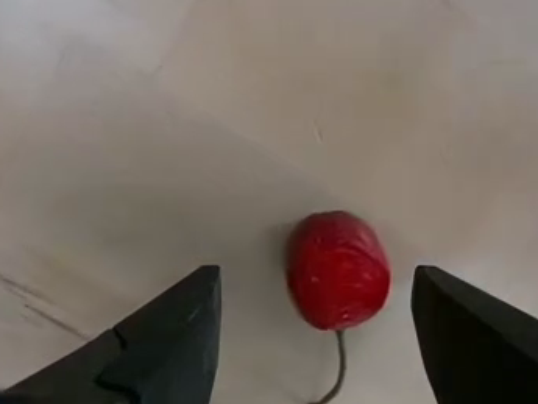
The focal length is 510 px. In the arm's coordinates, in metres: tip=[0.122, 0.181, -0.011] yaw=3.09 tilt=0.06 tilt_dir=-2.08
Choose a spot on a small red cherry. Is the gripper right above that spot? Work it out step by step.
Small red cherry: at (339, 270)
Where the gripper would land: (327, 292)
Offset right in the image ≈ 0.002 m
Offset up in the image ≈ 0.009 m
Image right, in the arm's axes = (cos(yaw), sin(yaw)) = (cos(3.09), sin(3.09)) = (-0.999, 0.052)
Image up, in the arm's axes = (-sin(yaw), cos(yaw)) = (-0.052, -0.999)
Move = offset right × image right + offset up × image up = 0.002 × (-0.999, 0.052) + 0.009 × (-0.052, -0.999) = (-0.002, -0.009) m
New position = tip + move = (0.122, 0.181) + (-0.002, -0.009) = (0.120, 0.172) m
Length of the move = √((-0.002)² + (-0.009)²) = 0.009 m
Lined up (within 0.02 m)? 0.009 < 0.02, so yes
